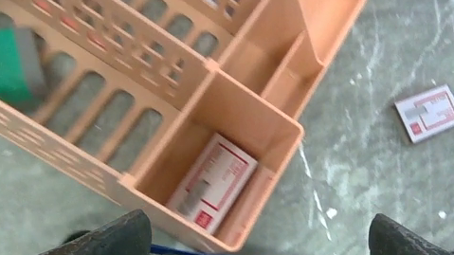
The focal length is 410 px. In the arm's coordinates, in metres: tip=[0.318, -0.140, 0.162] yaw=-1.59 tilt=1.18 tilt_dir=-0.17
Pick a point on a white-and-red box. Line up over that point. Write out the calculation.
White-and-red box: pixel (212, 183)
Where the gripper would land: (215, 238)
Error right in the image ~ 0.009 m
Error up in the image ~ 0.045 m
Image right, in the arm's axes = (cos(yaw), sin(yaw)) = (cos(-1.59), sin(-1.59)) = (-0.019, -1.000)
Image up, in the arm's axes = (-sin(yaw), cos(yaw)) = (1.000, -0.019)
Move = error right * image right + error up * image up = 0.009 * (-0.019, -1.000) + 0.045 * (1.000, -0.019) = (0.045, -0.010) m
Target = tip + move = (0.318, -0.140) + (0.045, -0.010) = (0.363, -0.150) m
Distance to move = sqrt(0.045**2 + (-0.010)**2) = 0.046 m
Lined up already (within 0.02 m)? 0.046 >= 0.02, so no
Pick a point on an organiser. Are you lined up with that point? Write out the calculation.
Organiser: pixel (188, 31)
Where the gripper would land: (215, 238)
Error right in the image ~ -0.015 m
Error up in the image ~ 0.169 m
Image right, in the arm's axes = (cos(yaw), sin(yaw)) = (cos(-1.59), sin(-1.59)) = (-0.019, -1.000)
Image up, in the arm's axes = (-sin(yaw), cos(yaw)) = (1.000, -0.019)
Move = error right * image right + error up * image up = -0.015 * (-0.019, -1.000) + 0.169 * (1.000, -0.019) = (0.169, 0.012) m
Target = tip + move = (0.318, -0.140) + (0.169, 0.012) = (0.487, -0.128) m
Distance to move = sqrt(0.169**2 + 0.012**2) = 0.169 m
Lined up (within 0.02 m)? 0.169 >= 0.02, so no
